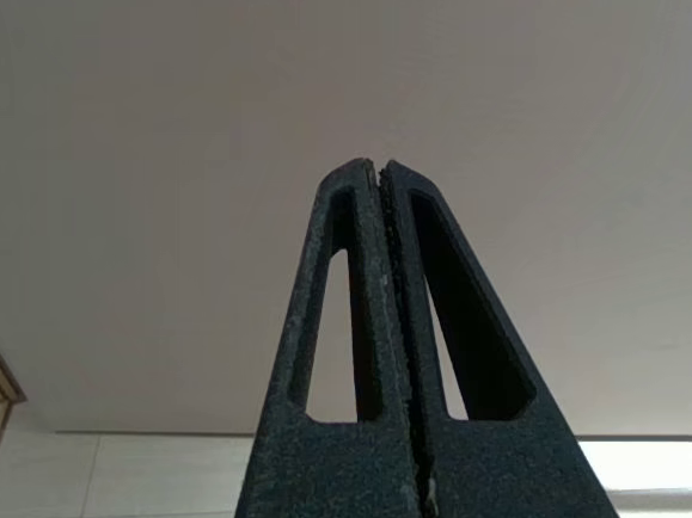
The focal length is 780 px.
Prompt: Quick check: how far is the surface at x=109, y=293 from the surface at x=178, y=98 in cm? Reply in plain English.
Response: It comes to 26 centimetres.

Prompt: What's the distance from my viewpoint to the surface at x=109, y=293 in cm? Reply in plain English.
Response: It's 79 centimetres away.

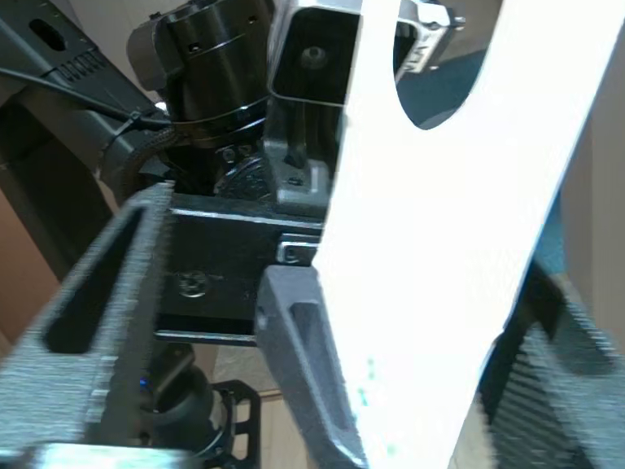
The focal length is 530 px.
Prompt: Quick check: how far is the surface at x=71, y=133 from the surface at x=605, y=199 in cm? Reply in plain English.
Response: It comes to 82 centimetres.

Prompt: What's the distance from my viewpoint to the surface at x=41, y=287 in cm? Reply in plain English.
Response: It's 104 centimetres away.

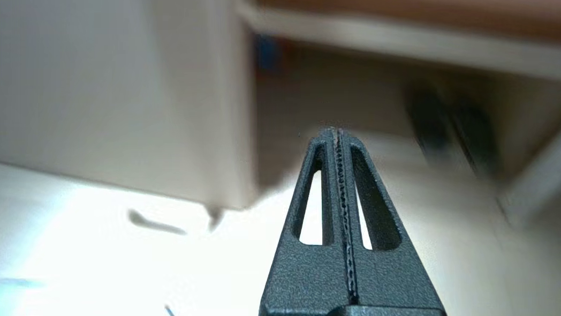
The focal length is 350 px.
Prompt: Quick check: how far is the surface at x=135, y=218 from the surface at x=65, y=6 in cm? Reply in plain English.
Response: It comes to 54 centimetres.

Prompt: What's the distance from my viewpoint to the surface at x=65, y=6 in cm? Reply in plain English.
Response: It's 52 centimetres away.

